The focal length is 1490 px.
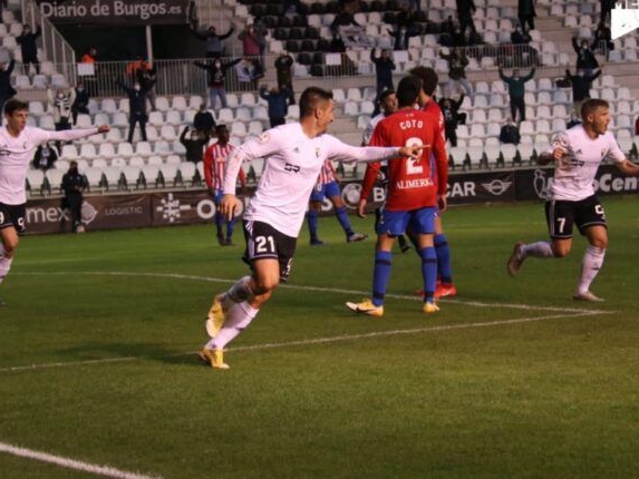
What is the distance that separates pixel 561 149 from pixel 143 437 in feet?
23.8

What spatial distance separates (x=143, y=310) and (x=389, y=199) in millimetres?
2964

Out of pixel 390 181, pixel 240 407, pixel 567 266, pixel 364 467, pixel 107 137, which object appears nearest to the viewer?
pixel 364 467

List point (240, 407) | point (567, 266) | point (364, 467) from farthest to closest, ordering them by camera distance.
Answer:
point (567, 266), point (240, 407), point (364, 467)

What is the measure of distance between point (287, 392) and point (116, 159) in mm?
29699

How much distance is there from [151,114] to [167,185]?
5.14 m

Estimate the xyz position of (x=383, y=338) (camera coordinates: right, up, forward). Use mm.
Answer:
(539, -838, 12671)

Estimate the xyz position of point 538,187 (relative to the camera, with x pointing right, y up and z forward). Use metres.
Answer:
(5.54, 1.31, 37.94)

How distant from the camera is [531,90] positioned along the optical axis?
152ft

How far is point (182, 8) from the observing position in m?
44.6

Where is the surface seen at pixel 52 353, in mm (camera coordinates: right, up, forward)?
(-2221, -953, 12384)

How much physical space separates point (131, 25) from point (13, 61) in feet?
18.1

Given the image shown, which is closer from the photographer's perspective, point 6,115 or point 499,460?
point 499,460

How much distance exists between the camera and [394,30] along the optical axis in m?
47.3

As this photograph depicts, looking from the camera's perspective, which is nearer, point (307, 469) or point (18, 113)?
point (307, 469)

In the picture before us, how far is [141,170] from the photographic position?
36.8 metres

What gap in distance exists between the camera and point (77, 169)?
111 feet

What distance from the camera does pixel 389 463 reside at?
305 inches

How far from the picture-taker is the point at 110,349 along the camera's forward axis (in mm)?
12527

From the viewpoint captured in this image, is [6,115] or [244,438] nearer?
[244,438]

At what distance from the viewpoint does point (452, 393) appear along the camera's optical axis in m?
9.69

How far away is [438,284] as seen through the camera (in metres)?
15.9

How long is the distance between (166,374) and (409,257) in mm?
10422
